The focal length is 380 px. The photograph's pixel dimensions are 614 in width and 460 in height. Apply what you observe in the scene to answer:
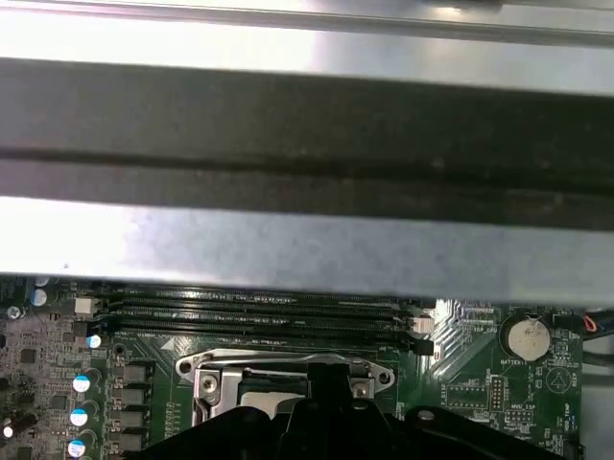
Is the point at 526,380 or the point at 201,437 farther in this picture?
the point at 526,380

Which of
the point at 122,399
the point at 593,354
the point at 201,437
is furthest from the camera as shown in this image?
the point at 593,354

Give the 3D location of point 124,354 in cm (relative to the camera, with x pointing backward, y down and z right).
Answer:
(-17.8, 5.7, -8.5)

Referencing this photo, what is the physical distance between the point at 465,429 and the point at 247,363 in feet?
0.335

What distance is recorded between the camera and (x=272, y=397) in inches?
6.71

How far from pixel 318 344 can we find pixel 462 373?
0.231 ft

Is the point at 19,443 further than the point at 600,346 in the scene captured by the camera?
No

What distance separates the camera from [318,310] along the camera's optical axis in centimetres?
17.9

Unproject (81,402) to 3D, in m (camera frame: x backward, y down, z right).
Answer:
(-0.176, 0.079, -0.105)

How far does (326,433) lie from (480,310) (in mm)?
117

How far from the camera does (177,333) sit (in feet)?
0.586

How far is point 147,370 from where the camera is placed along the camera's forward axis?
6.94 inches

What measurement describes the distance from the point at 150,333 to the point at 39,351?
0.174 feet

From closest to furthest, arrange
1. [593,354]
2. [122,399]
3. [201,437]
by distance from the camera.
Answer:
[201,437], [122,399], [593,354]

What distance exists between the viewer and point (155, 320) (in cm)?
17.8

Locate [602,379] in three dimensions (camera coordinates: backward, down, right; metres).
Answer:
(-0.197, 0.076, 0.155)

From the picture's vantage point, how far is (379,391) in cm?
17.9

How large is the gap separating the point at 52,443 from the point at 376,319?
16.2cm

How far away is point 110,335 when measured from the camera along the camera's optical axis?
0.582 feet

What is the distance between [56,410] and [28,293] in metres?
0.057

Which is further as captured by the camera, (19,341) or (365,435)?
(19,341)

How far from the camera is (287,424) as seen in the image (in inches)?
4.35

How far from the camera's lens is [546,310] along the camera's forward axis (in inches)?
7.19
